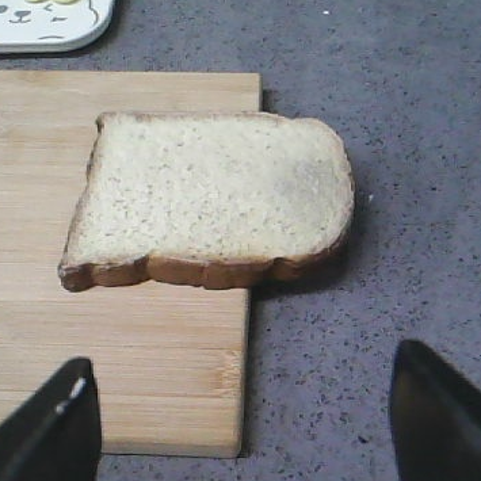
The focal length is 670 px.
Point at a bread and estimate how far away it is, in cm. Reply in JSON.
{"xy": [212, 199], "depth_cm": 33.0}
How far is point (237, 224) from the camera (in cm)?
31.9
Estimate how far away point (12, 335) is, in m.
0.30
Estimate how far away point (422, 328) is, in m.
0.32
